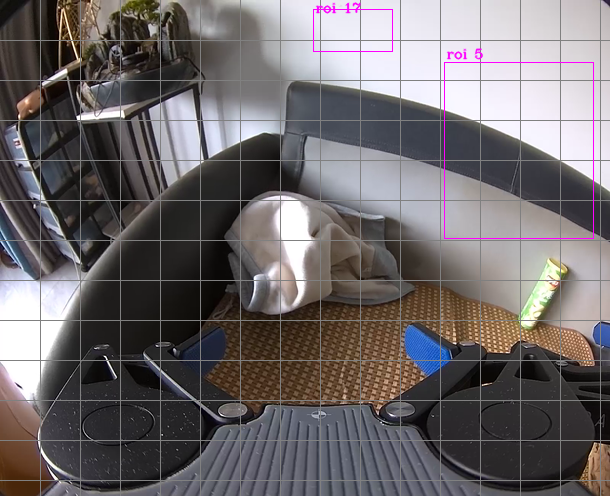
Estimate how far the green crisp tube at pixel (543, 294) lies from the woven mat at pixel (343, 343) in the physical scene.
approx. 54.4cm

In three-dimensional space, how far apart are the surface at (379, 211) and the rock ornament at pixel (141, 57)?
approx. 76.4cm

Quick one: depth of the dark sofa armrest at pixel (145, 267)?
approx. 46.0cm

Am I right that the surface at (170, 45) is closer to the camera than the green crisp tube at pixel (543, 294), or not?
yes

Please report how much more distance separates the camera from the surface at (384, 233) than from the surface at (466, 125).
approx. 21.6cm

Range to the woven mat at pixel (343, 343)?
approx. 58.2cm

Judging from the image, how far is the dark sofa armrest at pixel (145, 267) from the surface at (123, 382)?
approx. 48.1cm

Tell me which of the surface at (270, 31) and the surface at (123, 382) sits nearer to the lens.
the surface at (123, 382)

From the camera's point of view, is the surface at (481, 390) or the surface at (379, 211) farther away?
the surface at (379, 211)

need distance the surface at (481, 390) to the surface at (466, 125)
approx. 61.6cm

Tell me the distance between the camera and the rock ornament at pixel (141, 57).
approx. 47.8cm

